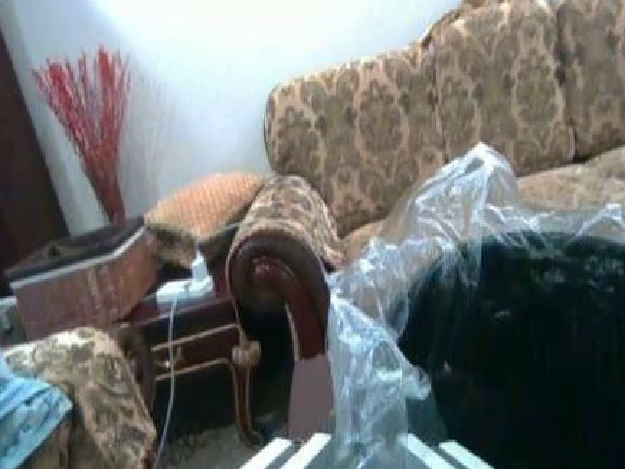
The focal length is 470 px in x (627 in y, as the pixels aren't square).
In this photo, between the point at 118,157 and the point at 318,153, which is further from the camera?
the point at 118,157

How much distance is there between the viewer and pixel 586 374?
10.73 inches

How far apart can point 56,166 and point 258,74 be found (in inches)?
43.54

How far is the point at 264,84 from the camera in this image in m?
2.351

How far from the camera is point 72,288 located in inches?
68.35

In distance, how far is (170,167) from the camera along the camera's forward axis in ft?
8.028

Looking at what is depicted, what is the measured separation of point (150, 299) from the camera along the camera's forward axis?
5.954 feet

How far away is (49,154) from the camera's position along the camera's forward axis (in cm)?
246.1

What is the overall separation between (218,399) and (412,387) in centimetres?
172.4

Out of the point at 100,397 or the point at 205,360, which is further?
the point at 205,360

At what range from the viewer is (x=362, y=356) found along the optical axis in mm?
215

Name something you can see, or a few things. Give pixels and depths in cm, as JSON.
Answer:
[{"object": "black trash bin", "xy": [586, 397], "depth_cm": 27.3}]

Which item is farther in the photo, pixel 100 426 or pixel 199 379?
pixel 199 379

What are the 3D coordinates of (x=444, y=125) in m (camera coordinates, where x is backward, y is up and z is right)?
(-2.033, 0.354, 0.573)

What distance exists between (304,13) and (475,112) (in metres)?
0.882

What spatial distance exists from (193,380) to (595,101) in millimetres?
1861

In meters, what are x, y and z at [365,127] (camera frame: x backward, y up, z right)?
(-2.051, 0.348, 0.229)

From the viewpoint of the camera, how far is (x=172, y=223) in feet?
6.477
